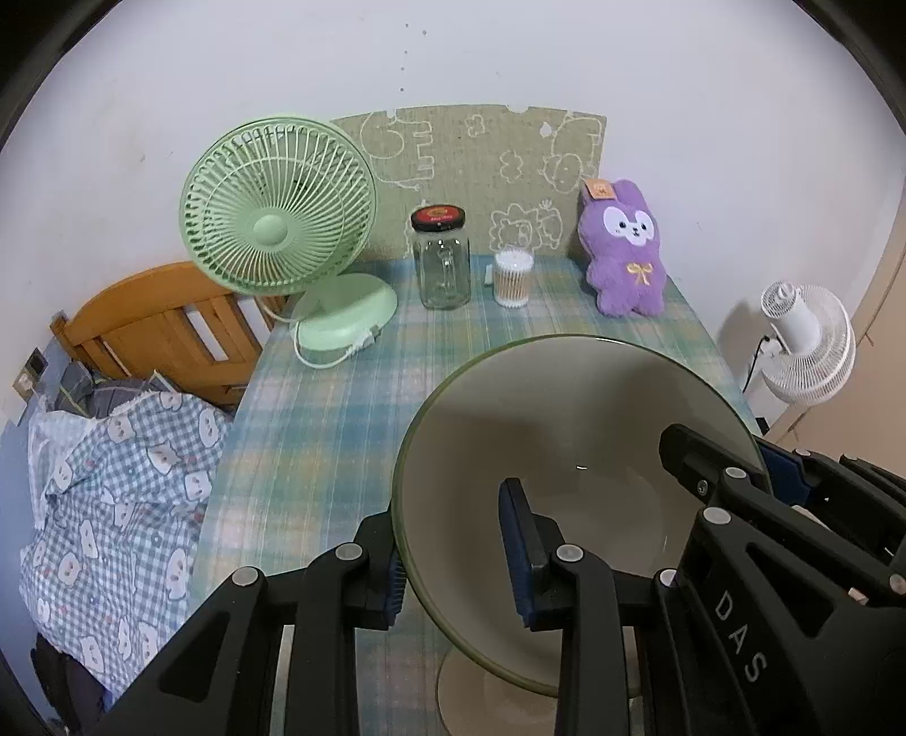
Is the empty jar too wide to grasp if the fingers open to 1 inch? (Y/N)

Y.

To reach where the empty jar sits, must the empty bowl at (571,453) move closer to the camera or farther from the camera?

farther

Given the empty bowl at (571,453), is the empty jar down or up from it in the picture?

up

